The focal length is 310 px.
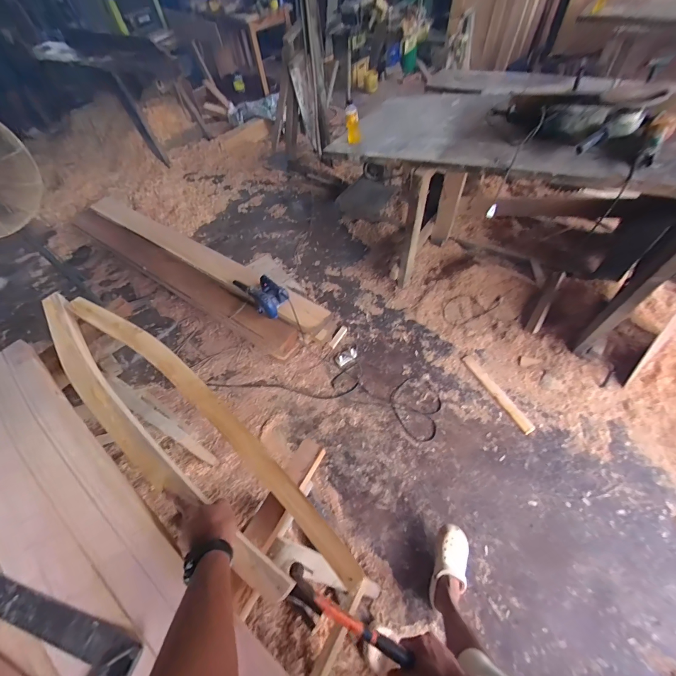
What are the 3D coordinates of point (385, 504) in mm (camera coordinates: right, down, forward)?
(216, 749, 1397)

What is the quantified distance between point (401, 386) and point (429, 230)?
1.267 metres

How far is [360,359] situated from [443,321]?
0.631 meters

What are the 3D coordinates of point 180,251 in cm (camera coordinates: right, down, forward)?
(-113.5, -62.5, 222.7)

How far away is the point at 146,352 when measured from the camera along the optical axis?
0.826 meters

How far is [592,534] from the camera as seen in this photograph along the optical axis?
1.279 metres

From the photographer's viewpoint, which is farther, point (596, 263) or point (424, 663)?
point (596, 263)

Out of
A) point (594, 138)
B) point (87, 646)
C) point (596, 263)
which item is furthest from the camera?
point (596, 263)

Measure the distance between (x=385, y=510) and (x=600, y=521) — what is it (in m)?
0.902

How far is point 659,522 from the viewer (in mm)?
1293

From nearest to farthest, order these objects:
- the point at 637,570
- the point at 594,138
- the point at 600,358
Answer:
the point at 594,138
the point at 637,570
the point at 600,358

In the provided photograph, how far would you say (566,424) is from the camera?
5.062 ft

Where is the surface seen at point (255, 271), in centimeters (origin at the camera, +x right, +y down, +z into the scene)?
(-64.2, -52.2, 241.4)

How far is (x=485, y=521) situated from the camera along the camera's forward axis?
1.340 meters

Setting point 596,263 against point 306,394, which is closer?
point 306,394

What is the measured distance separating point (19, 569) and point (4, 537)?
0.074 m

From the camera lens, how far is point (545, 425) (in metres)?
1.556

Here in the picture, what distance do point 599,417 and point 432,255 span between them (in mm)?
1423

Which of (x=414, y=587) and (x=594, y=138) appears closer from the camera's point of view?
(x=594, y=138)

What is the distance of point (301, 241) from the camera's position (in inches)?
98.72

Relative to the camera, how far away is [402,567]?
1267 mm

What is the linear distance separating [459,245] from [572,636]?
6.776 feet

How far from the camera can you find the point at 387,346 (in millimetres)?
1895
